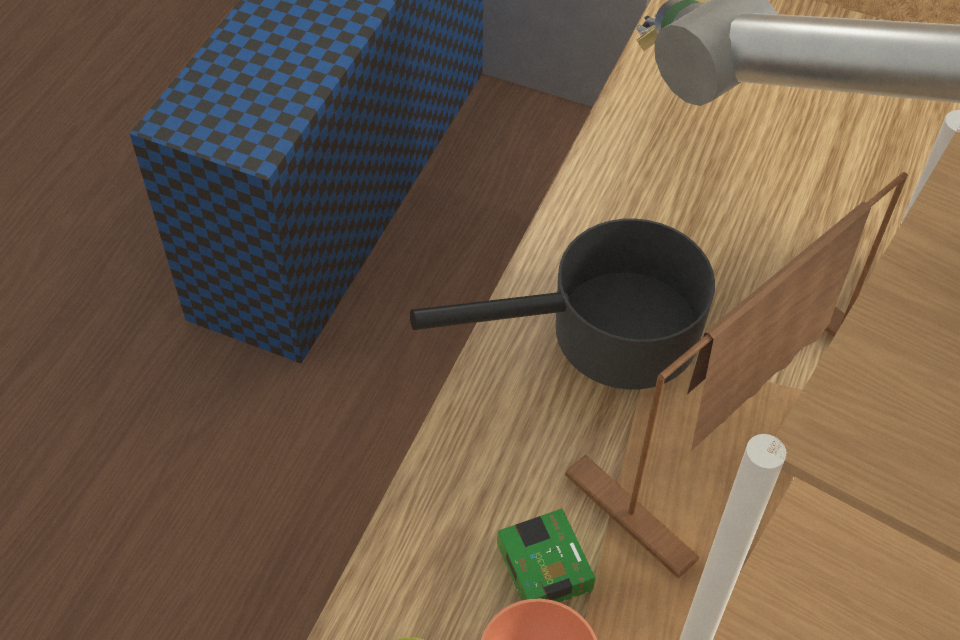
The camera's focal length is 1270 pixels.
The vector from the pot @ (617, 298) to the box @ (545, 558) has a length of 0.36 m.
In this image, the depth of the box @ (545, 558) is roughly 1.25 m.
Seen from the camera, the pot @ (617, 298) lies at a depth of 1.48 m.
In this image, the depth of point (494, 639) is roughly 1.21 m.
